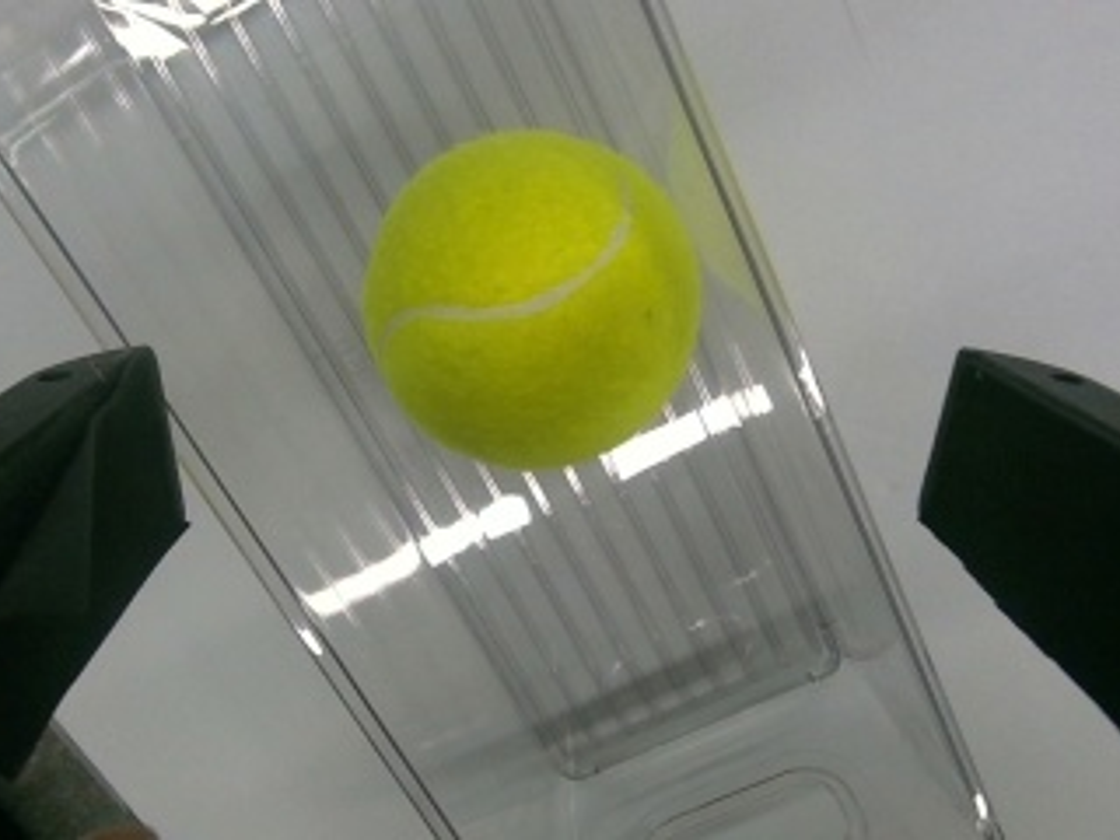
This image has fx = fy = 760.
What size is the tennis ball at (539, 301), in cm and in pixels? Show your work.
Actual span ≈ 6.0 cm
Edges: (371, 259), (693, 340)
Span in pixels = sqrt((693 - 371)^2 + (340 - 259)^2) = 332 px
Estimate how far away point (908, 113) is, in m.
0.179
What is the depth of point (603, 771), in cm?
23.0
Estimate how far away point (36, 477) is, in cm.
6.5
